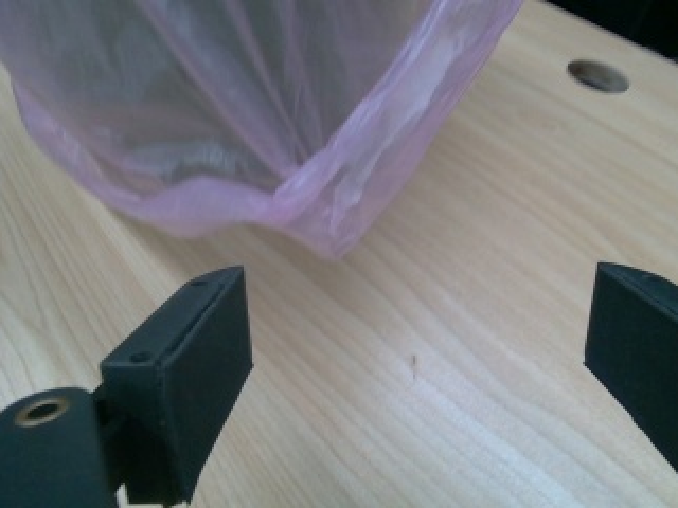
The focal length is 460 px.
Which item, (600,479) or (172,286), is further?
(172,286)

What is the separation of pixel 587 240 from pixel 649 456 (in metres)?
0.110

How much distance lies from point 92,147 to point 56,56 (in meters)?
0.033

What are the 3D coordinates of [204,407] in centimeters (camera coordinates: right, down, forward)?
(-2.1, 2.5, 7.6)

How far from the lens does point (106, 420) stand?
0.217ft

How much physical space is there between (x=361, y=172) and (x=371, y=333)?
8.3 cm

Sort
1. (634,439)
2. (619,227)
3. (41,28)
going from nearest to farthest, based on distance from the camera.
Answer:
(41,28), (634,439), (619,227)

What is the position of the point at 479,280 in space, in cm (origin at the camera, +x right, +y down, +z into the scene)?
(6.7, 1.3, 21.3)

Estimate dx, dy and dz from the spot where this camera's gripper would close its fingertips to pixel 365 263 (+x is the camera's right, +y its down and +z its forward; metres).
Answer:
(-0.006, -0.002, 0.105)

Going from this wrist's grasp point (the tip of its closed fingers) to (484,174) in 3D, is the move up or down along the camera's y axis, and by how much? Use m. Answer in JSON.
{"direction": "up", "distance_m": 0.053}

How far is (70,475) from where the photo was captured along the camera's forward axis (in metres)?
0.051

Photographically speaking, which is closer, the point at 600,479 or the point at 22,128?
the point at 600,479

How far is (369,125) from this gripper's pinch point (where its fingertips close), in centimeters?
4.6

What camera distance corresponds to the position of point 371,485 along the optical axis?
0.155 meters

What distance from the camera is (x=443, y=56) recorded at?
133mm

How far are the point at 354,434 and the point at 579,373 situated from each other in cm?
9.8

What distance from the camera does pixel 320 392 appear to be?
175 mm

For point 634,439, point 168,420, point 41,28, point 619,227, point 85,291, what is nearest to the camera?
point 168,420

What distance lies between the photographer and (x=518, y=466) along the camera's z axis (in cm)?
16.0

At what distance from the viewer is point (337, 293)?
0.671 ft

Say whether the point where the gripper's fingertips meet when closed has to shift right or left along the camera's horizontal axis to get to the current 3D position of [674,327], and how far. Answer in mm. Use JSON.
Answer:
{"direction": "right", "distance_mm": 35}

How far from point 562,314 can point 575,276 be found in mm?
27

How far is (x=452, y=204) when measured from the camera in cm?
24.5

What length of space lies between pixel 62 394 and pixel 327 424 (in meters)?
0.116

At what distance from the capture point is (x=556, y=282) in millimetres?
214

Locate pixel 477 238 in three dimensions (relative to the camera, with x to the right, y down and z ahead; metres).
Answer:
(0.071, -0.008, 0.230)

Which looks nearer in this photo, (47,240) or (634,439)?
(634,439)
